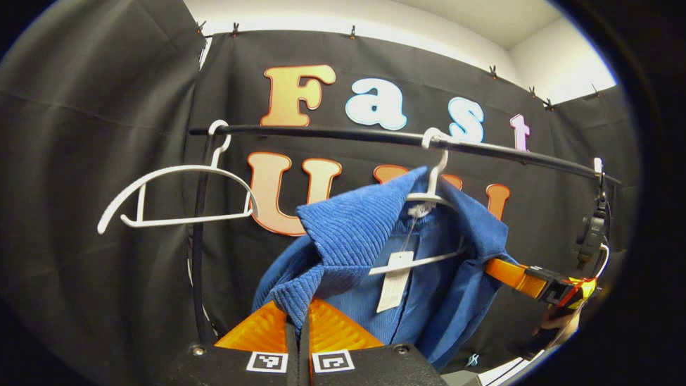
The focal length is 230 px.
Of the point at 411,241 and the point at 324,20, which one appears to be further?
the point at 324,20

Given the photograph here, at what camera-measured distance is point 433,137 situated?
263 millimetres

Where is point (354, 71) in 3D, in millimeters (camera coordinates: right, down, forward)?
(67, -521, 745)

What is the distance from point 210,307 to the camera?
2.469 feet

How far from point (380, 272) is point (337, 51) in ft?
2.916

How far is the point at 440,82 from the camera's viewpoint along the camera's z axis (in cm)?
78.3

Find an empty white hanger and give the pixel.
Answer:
[174, 198]

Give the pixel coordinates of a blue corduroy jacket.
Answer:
[358,237]

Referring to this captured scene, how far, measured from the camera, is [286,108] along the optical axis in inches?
27.77

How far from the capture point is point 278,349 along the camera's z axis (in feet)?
0.226

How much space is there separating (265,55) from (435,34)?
2.868 ft

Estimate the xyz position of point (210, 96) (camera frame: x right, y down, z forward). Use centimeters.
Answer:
(-48.8, -41.6, 66.6)

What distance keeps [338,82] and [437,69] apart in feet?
1.557

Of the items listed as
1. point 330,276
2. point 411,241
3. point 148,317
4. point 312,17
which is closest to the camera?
point 330,276

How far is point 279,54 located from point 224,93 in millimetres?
282

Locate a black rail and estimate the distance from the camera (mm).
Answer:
(343,132), 283 mm

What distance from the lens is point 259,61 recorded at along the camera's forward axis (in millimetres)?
686

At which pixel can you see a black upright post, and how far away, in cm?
[197,244], 31.9 cm

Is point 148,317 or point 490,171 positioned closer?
point 148,317

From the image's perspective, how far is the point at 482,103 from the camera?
0.808 meters

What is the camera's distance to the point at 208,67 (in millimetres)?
655
